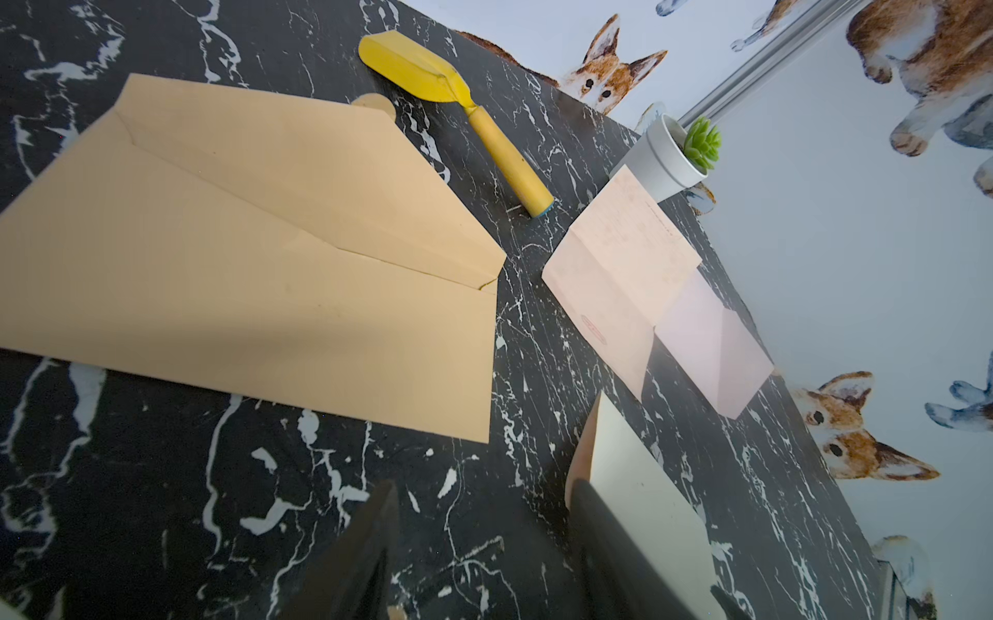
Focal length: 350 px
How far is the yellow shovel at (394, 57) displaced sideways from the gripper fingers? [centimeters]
7.1 to the left
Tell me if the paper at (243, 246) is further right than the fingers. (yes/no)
No
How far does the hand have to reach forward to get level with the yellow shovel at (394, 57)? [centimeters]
26.3
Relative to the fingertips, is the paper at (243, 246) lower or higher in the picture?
Higher
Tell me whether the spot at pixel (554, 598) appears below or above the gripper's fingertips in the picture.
Below
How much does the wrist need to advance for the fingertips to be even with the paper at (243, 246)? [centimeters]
10.0
